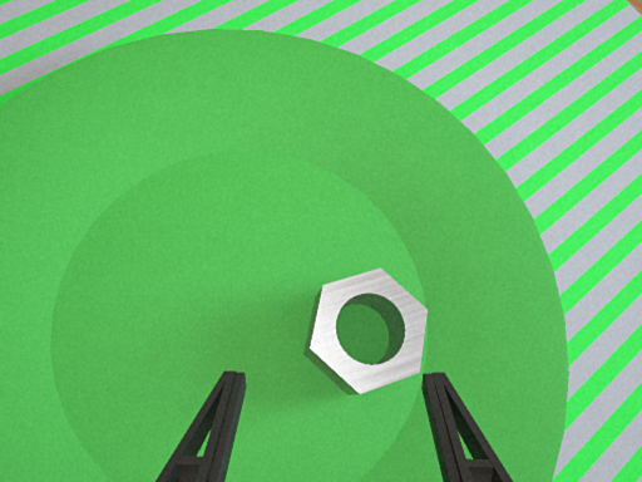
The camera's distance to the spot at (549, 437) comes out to 18.0 cm.
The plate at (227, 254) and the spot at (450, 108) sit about 12.6 cm from each other.
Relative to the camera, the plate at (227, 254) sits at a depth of 19.5 cm.
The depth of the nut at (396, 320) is 18.3 cm.
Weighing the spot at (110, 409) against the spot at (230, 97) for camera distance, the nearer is the spot at (110, 409).
